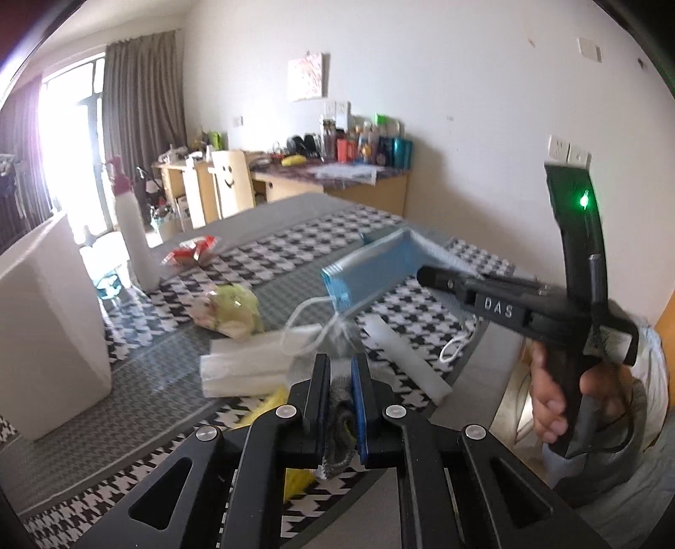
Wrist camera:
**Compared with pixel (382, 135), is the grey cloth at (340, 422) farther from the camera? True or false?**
False

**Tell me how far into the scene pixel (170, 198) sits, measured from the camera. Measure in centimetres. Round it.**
211 centimetres

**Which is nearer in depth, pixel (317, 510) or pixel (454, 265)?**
Pixel (317, 510)

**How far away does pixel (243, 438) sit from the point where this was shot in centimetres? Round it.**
7 centimetres

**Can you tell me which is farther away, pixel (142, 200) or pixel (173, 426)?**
Pixel (142, 200)

